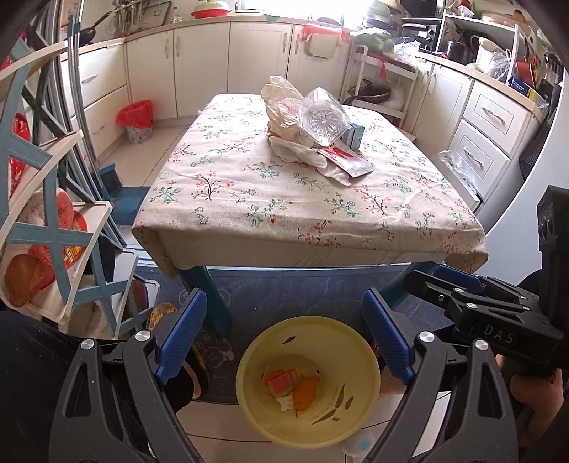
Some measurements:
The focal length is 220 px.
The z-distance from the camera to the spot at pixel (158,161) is 1.00m.
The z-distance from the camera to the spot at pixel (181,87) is 1.10m.
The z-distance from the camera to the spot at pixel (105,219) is 0.31m.
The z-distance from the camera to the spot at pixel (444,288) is 0.12m.
